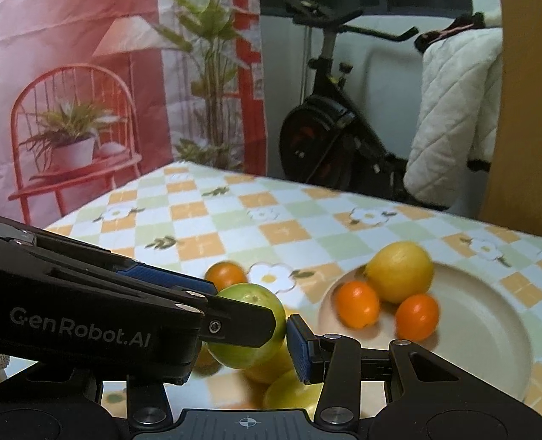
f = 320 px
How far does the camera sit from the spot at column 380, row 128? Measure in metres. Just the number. 1.376
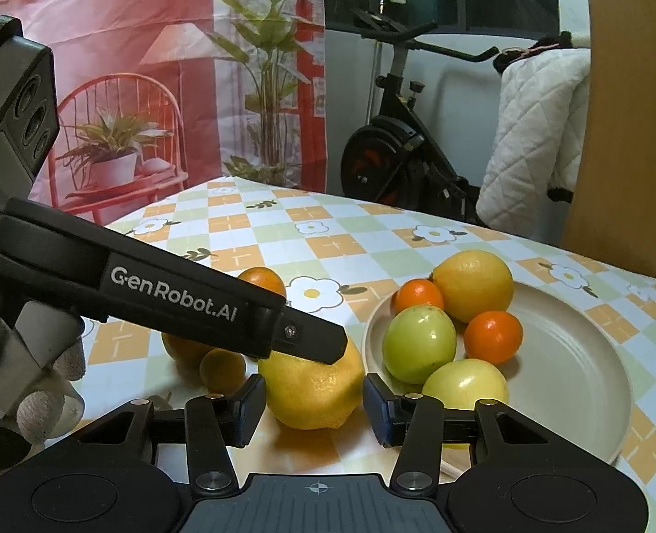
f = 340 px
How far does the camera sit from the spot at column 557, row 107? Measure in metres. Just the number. 0.554
